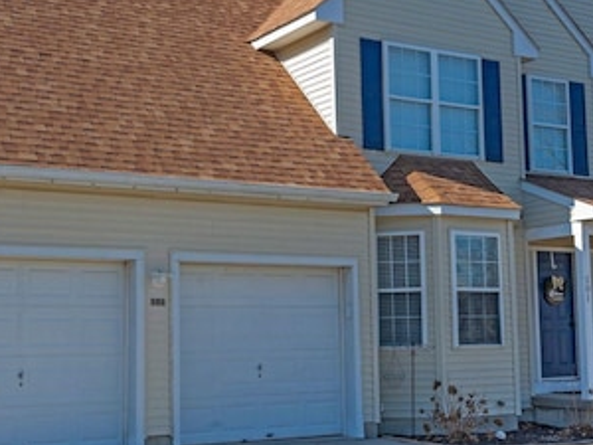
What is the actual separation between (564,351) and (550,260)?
1439 millimetres

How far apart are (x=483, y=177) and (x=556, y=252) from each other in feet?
6.64

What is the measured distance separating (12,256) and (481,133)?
769cm

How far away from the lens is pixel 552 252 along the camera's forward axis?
1662cm

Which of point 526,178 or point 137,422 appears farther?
point 526,178

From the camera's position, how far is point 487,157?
16.0m

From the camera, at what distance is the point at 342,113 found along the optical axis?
1477cm

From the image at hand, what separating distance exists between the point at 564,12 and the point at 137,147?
8599 mm

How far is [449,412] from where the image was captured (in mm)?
13993

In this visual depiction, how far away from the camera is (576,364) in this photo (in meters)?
16.6

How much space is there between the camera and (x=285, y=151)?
44.9ft

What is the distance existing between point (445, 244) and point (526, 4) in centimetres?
528

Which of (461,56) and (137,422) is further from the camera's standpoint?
(461,56)

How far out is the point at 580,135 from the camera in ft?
57.9

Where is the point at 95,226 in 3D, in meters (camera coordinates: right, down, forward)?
(-2.29, 0.04, 11.96)

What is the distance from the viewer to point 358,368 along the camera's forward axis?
13657 mm

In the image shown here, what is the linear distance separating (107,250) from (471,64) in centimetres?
683

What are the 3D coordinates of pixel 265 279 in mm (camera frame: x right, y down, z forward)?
(-388, 723, 13286)

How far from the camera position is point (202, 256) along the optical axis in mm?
12621

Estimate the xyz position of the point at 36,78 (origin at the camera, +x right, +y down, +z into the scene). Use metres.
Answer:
(-3.14, -1.75, 12.64)

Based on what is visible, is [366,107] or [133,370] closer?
[133,370]
